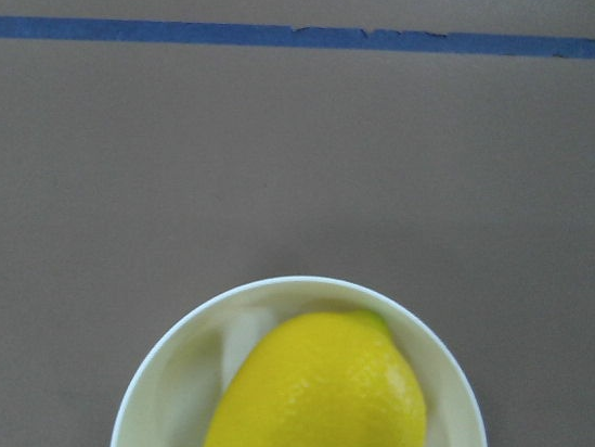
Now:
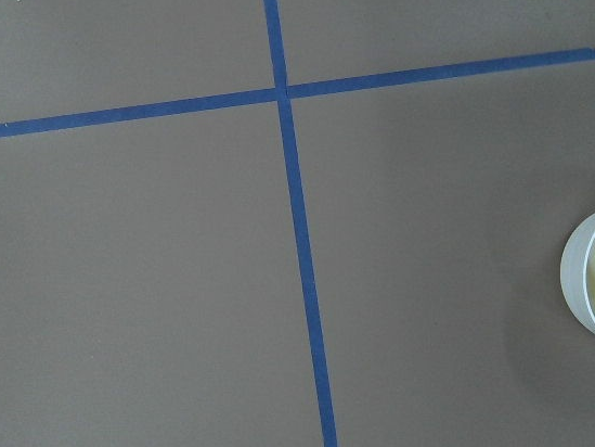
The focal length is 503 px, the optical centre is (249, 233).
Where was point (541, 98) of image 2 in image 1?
[189, 96]
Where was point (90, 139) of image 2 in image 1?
out of view
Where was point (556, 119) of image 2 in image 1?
[209, 136]
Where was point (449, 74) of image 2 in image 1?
[37, 31]
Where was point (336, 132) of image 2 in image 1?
out of view
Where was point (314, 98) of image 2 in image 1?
out of view
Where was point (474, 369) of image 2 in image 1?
out of view
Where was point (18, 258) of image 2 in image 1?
out of view
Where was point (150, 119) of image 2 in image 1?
out of view
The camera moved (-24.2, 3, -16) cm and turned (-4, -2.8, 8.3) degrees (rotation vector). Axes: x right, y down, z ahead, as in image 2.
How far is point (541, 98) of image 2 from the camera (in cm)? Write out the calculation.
In image 1: (189, 96)
Lens distortion: small
Corrected for the turn = (189, 96) rotated by (4, 2.8, -8.3) degrees = (191, 67)
Disparity in x = 191 - 541 = -350 px
Pixels from centre = 191 - 249 = -58 px
Depth = (focal length × move right - pixels from centre × move ahead) / disparity = (503 × (-24.2) - (-58) × (-16)) / (-350) = (-12172.6 - 928) / (-350) = -13100.6 / (-350) = 37.4 cm
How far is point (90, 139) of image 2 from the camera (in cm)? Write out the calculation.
In image 1: out of view, so can't triangulate
Depth ≈ 37.4 cm
